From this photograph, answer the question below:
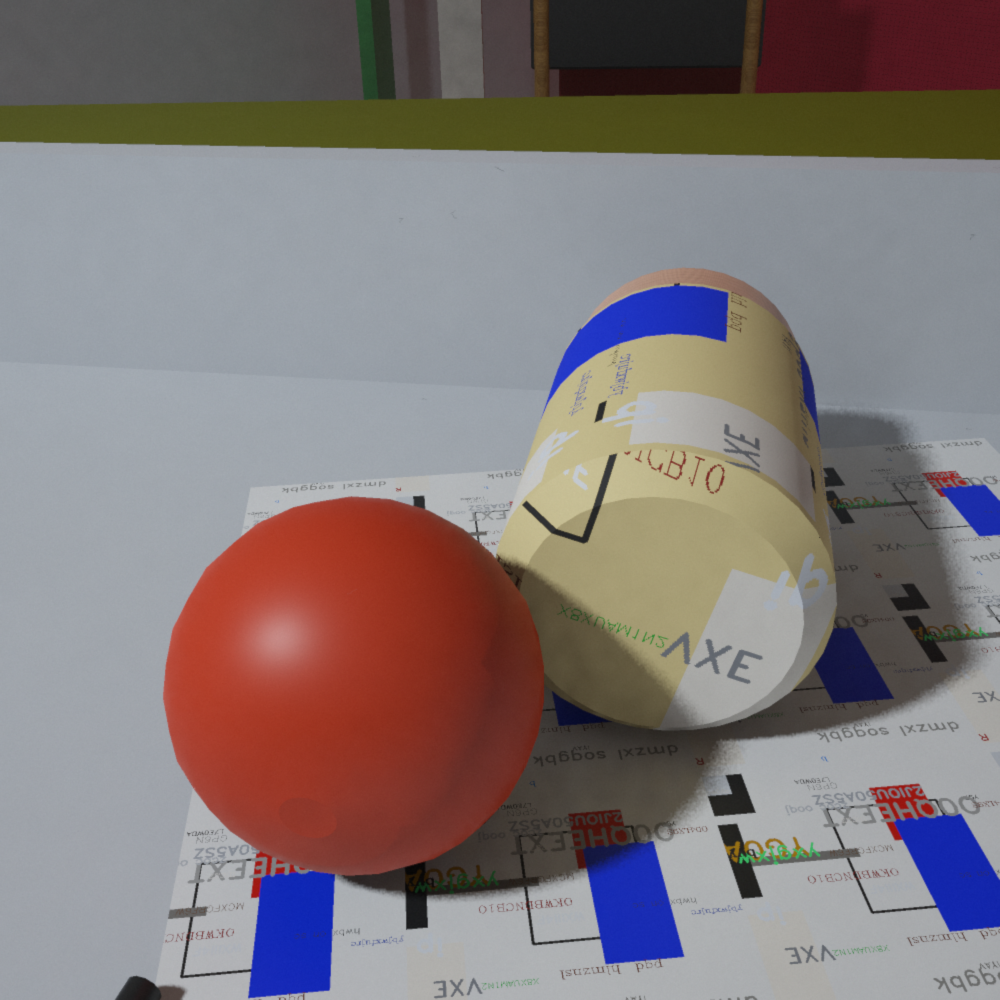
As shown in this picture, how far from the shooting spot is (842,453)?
0.33 metres

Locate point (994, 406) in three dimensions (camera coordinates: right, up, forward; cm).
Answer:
(14.8, 2.8, 34.8)

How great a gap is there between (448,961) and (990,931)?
89 millimetres

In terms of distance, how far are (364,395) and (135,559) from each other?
4.12 inches

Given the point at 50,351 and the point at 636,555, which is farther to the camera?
the point at 50,351

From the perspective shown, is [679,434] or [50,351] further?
[50,351]

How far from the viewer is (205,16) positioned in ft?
9.96

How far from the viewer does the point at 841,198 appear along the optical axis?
0.33m

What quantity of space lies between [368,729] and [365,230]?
0.22 meters

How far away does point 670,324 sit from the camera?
0.25 meters

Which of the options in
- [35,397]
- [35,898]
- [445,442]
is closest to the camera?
[35,898]

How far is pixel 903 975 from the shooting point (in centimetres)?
18.3

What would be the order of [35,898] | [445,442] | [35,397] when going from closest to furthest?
[35,898], [445,442], [35,397]

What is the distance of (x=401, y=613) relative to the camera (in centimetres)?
17.3

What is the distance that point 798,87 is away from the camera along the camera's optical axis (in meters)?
3.40

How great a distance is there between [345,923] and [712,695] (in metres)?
0.08

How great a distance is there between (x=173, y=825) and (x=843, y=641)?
14.5cm

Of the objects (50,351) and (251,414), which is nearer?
(251,414)

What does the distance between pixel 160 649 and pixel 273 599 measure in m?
0.10

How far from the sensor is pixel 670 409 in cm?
21.5

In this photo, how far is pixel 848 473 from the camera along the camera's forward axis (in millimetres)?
321

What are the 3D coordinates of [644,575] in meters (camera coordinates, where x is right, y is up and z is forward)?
(0.026, -0.014, 0.208)

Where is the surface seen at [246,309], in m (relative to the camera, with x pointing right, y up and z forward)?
(-0.082, 0.062, 0.377)
